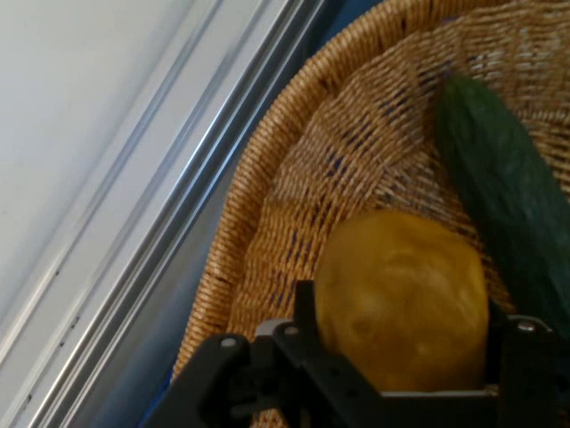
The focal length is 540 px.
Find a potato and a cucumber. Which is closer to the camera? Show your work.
Potato: pixel (401, 298), depth: about 13.6 cm
Cucumber: pixel (508, 188), depth: about 24.1 cm
Compare the depths: 13.6 < 24.1
Closer: potato
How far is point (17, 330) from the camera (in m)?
0.402
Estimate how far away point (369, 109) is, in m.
0.270
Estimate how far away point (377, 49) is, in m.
0.253
